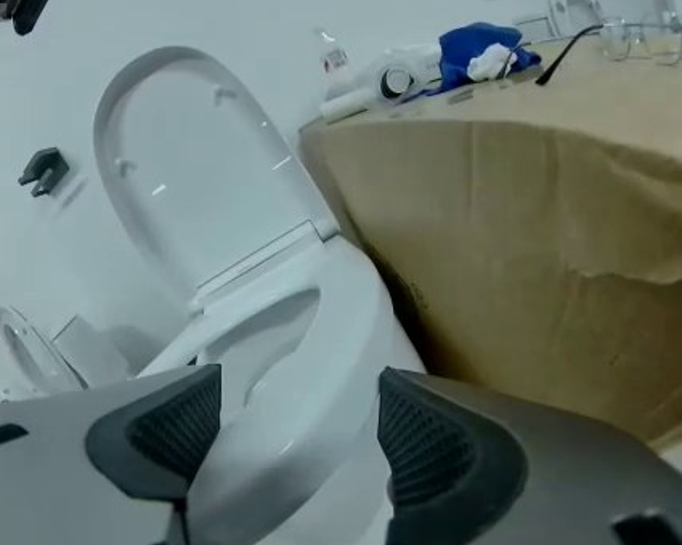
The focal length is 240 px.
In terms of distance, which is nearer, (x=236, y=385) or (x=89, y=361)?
(x=236, y=385)

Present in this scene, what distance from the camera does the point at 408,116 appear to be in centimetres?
14.1

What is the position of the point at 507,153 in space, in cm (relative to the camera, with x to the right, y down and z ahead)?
(6.1, -4.1, 7.4)

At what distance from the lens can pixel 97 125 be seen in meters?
0.286

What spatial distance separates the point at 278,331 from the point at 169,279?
0.268 m

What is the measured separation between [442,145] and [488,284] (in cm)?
7.9

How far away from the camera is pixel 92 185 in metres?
0.520

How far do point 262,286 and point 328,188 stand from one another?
0.834 ft

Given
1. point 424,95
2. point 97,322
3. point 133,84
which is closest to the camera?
point 424,95

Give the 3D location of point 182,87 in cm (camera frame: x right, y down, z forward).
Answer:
(-30.4, -36.8, 33.6)

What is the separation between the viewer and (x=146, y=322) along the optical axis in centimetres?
85.2

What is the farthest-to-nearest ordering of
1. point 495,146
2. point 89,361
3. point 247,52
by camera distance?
point 89,361
point 247,52
point 495,146

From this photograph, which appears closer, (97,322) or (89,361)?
(89,361)

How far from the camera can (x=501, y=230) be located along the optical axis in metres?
0.100

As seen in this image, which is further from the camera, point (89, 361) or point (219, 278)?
point (89, 361)

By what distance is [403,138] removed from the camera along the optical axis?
0.142 m

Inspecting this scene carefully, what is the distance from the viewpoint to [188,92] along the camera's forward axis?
0.343m

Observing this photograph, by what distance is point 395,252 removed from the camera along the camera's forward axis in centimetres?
29.3

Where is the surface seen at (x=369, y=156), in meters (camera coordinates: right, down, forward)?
(0.029, -0.108, 0.213)

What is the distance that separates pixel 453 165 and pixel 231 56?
71.6 centimetres

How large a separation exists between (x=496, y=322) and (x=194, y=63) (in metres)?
0.608

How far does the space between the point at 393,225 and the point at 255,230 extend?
331mm

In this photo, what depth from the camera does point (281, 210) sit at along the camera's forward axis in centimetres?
47.7
